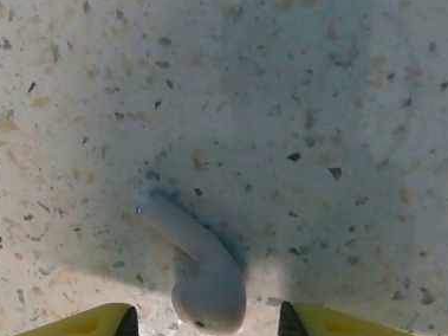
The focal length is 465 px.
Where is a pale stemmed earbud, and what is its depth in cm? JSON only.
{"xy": [202, 280], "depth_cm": 9.6}
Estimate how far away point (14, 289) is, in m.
0.110
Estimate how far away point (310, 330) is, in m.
0.075
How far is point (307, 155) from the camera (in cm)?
9.1
